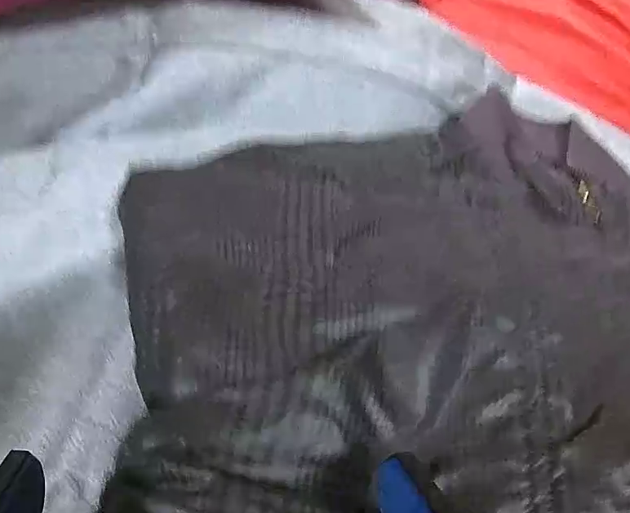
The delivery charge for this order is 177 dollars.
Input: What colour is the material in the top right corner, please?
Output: It is bright red, slightly orange.
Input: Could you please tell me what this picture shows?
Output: A dark, shiny jacket with a collar and a gold-coloured zip pull is laid out on a pale bluish-grey sheet, with bright red fabric in the top right corner and gripper tips at the bottom edge.
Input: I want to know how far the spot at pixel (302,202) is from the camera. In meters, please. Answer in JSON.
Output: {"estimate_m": 0.238}
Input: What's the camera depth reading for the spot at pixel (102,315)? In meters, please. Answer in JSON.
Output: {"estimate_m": 0.189}
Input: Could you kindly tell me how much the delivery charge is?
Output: The delivery charge is 177 dollars.
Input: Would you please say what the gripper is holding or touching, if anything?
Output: The gripper doesn't seem to be holding anything, though one tip is over the dark jacket and I can't tell whether it is touching it.
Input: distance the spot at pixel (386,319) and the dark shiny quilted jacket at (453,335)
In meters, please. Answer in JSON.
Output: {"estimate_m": 0.030}
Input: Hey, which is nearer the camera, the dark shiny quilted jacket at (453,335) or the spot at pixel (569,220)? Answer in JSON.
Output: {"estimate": "dark shiny quilted jacket at (453,335)"}
